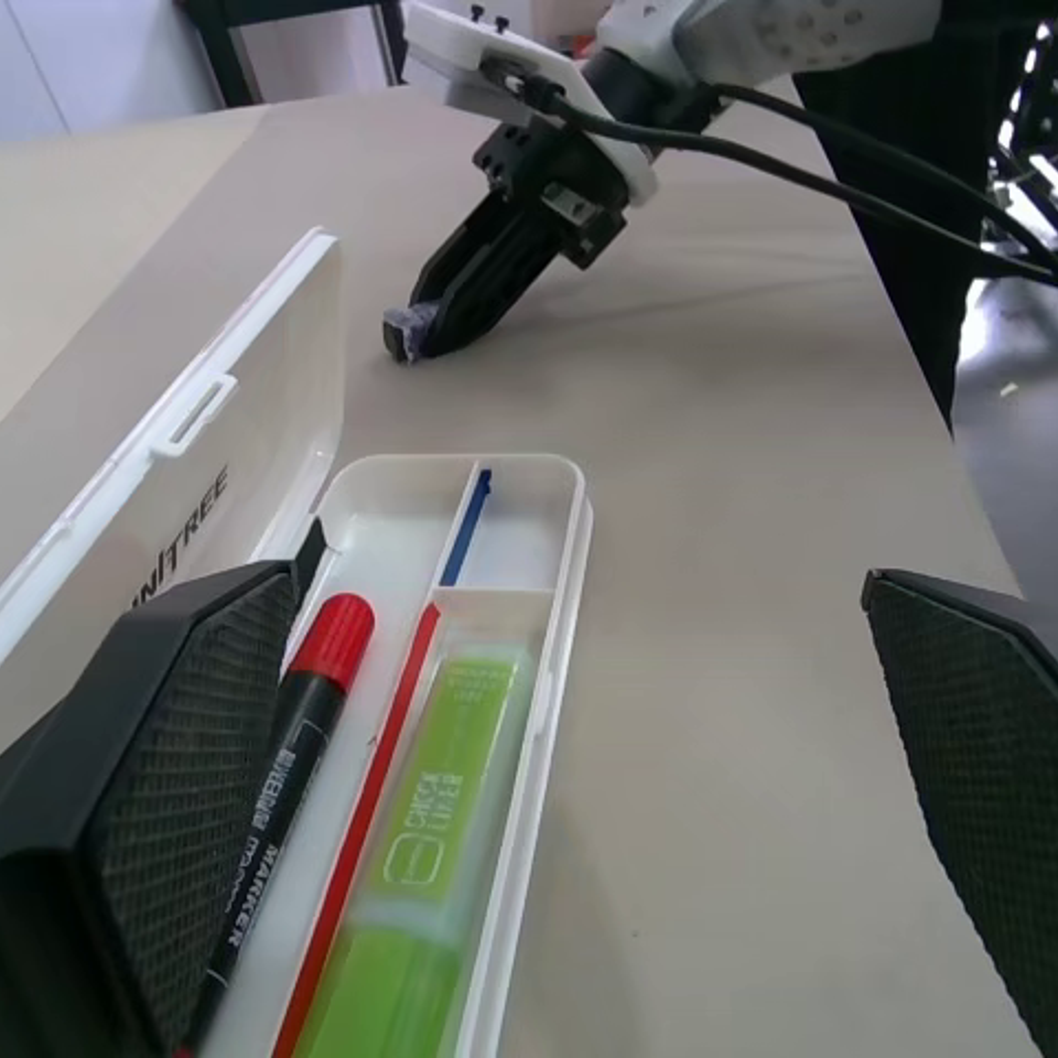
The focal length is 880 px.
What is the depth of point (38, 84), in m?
0.97
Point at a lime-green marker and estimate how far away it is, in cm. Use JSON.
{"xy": [400, 959], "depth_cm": 16.6}
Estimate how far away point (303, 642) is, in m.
0.24
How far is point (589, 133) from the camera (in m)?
0.31
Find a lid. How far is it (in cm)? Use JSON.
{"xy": [208, 490], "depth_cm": 20.2}
